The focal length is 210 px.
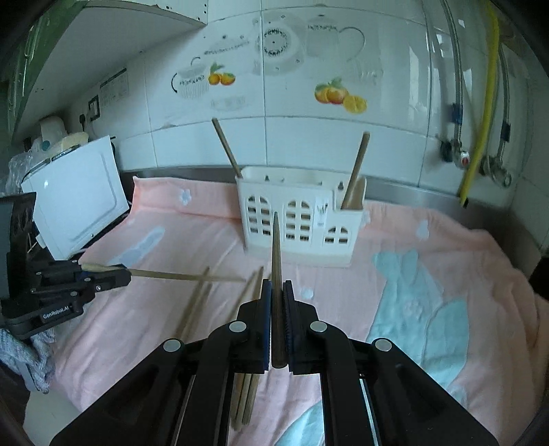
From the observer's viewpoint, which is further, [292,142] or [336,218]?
[292,142]

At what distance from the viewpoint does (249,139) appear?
16.43 inches

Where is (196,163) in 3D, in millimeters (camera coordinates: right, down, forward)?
(-194, -176, 484)

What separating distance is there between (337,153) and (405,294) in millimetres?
290

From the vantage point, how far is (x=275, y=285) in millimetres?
123

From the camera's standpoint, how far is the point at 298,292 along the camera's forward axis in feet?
0.99

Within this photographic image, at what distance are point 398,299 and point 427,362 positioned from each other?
11.6 centimetres

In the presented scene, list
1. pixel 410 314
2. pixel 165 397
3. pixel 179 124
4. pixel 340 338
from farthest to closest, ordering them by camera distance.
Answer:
pixel 179 124
pixel 410 314
pixel 340 338
pixel 165 397

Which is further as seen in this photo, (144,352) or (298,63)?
(298,63)

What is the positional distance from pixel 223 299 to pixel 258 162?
11.62 inches

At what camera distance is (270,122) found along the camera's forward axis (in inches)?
15.18

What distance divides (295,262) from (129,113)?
2.011 ft

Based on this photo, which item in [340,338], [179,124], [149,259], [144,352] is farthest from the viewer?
[179,124]

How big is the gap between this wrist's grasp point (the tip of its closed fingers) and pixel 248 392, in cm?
14.9

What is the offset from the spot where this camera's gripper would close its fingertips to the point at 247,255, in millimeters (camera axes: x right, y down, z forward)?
(-48, 3, 246)

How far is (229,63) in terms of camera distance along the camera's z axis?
324 mm

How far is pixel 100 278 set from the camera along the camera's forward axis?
5.75 inches

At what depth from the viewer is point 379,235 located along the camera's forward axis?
0.40 m

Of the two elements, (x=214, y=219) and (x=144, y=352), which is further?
(x=214, y=219)

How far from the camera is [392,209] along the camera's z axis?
374 millimetres

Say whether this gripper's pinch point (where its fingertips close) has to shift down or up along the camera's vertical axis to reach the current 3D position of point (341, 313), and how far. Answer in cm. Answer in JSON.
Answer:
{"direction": "down", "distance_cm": 7.4}

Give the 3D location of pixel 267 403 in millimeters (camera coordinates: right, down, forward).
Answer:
(-6, 181, 171)

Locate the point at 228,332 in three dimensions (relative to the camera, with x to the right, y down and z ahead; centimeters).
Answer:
(-1.7, 3.6, 6.9)

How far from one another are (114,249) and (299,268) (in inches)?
16.60

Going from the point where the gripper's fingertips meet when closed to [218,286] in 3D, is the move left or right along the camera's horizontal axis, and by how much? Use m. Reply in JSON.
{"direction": "left", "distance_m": 0.088}

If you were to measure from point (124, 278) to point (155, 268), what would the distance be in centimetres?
19.0

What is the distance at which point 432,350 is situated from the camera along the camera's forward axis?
192 mm
